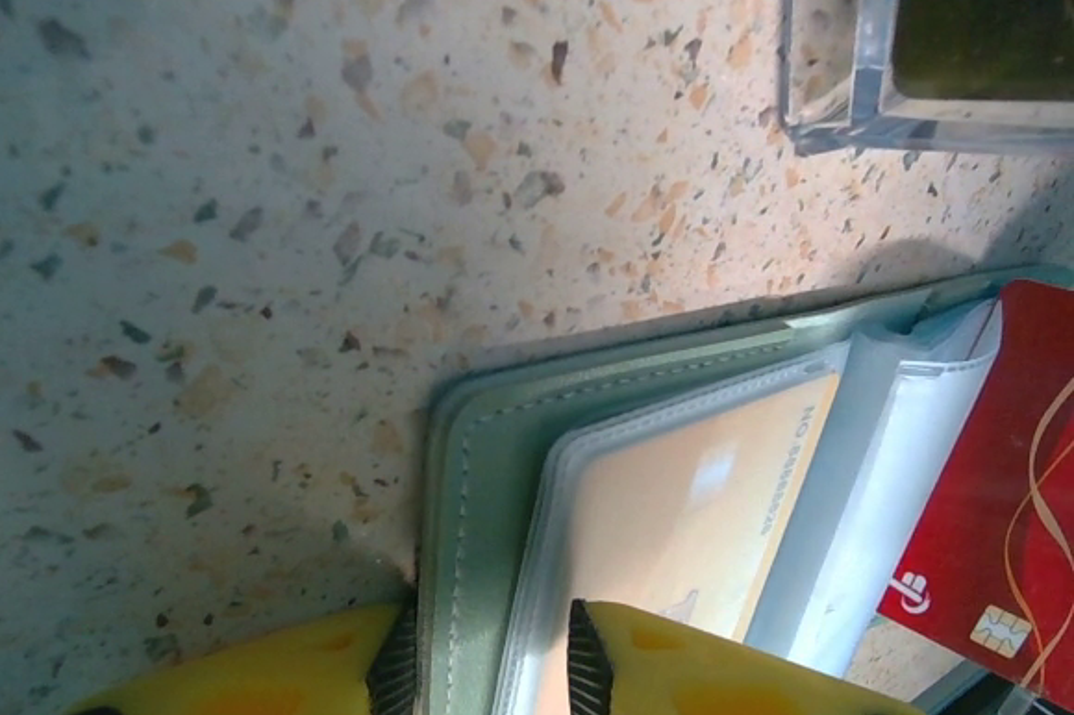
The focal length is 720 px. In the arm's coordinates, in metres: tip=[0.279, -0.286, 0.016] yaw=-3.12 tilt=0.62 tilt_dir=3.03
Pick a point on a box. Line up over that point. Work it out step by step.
Box: pixel (843, 39)
Going straight down, the gripper lands at: (491, 636)
Error right in the picture ≈ 0.055 m
Error up in the picture ≈ 0.066 m
Picture right, in the arm's axes = (cos(yaw), sin(yaw)) = (cos(-3.12), sin(-3.12)) = (-1.000, -0.022)
Picture up, in the arm's axes = (-sin(yaw), cos(yaw)) = (0.022, -1.000)
Move = error right × picture right + error up × picture up = 0.055 × (-1.000, -0.022) + 0.066 × (0.022, -1.000) = (-0.054, -0.067) m
Goal = tip + move = (0.279, -0.286) + (-0.054, -0.067) = (0.225, -0.353) m
Length of the move = √((-0.054)² + (-0.067)²) = 0.086 m
Lined up to begin with (within 0.02 m)? 0.086 ≥ 0.02, so no
